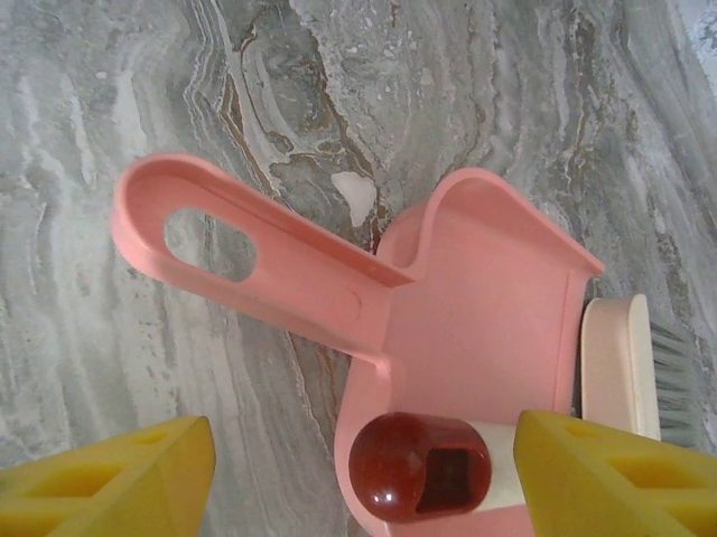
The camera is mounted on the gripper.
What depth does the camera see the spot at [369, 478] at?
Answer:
9.6 centimeters
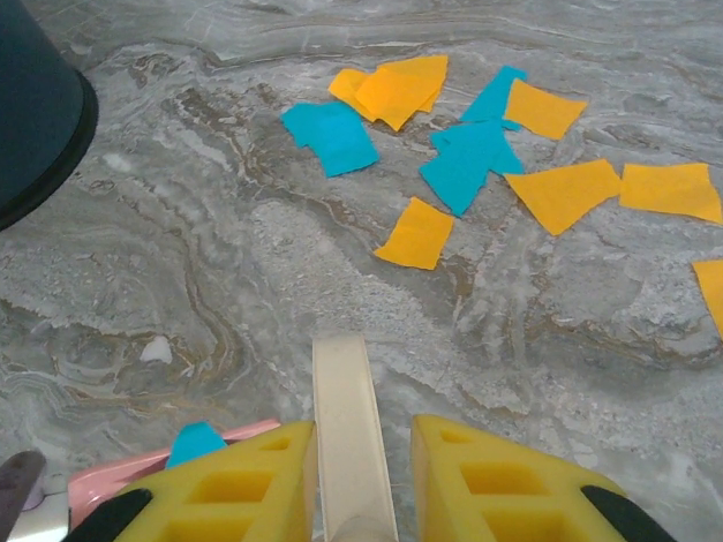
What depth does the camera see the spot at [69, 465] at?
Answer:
25.7 centimeters
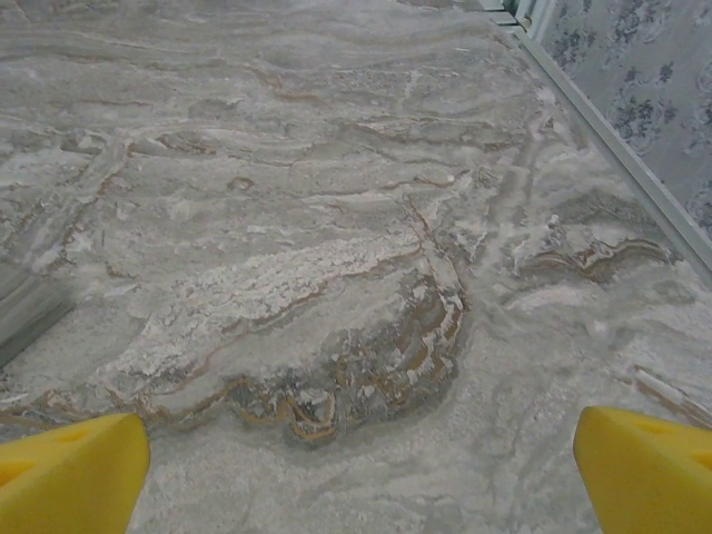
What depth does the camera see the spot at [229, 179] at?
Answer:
25.1 centimeters
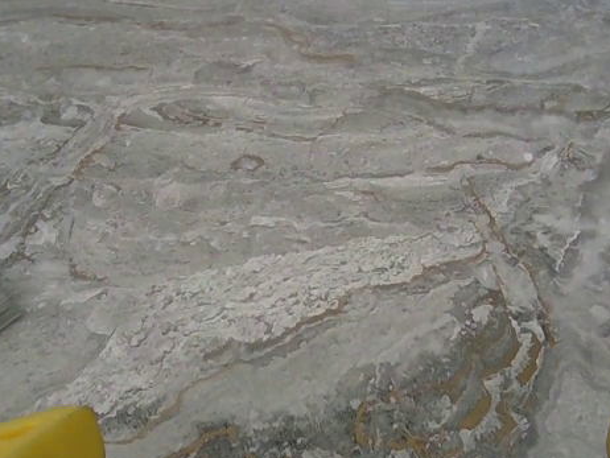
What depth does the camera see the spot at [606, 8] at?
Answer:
29.7 centimeters
